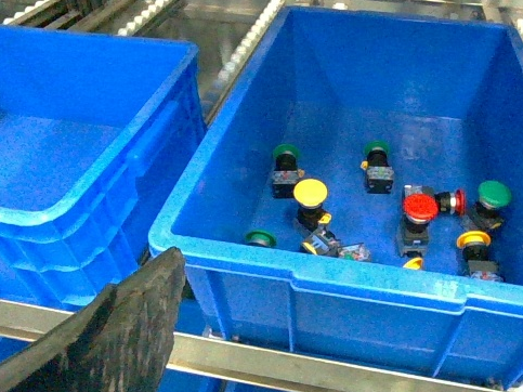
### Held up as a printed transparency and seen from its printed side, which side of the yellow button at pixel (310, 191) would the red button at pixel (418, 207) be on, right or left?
right

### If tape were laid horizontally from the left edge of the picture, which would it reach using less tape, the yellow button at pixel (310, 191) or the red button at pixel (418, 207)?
the yellow button

